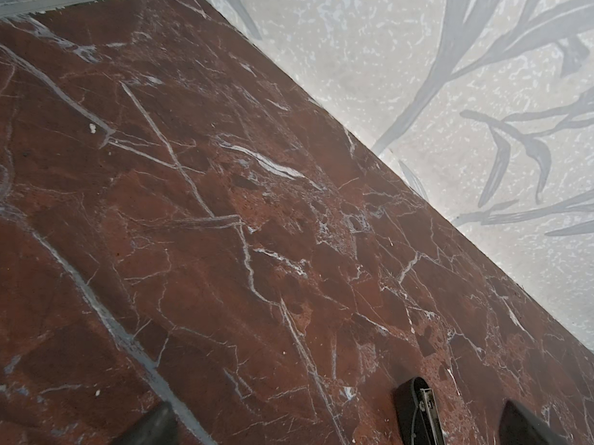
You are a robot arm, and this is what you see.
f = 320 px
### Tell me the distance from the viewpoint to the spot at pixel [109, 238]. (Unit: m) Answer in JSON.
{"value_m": 0.234}

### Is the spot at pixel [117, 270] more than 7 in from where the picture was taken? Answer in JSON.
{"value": true}

